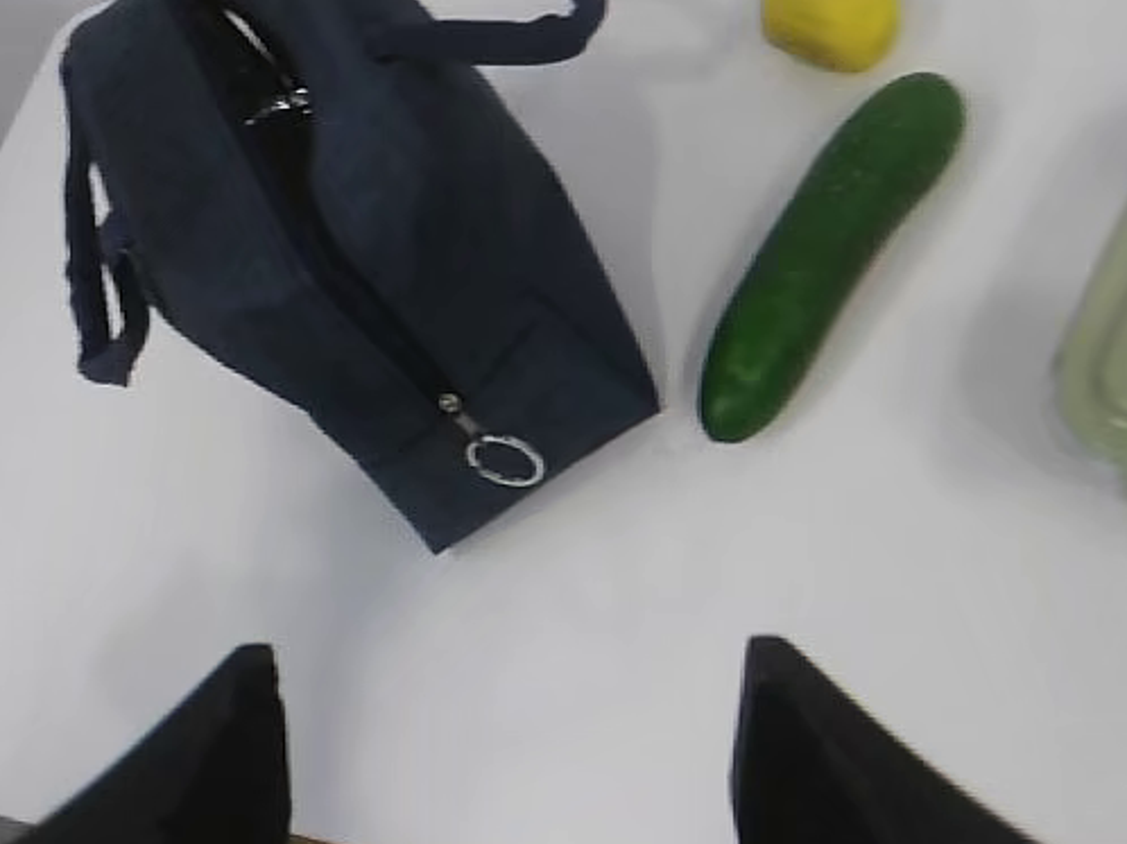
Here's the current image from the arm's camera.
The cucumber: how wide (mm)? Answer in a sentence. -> It's about 38 millimeters across.
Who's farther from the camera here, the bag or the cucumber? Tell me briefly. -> The cucumber, I'd say.
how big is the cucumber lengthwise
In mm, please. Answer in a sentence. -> It's 164 millimeters long.
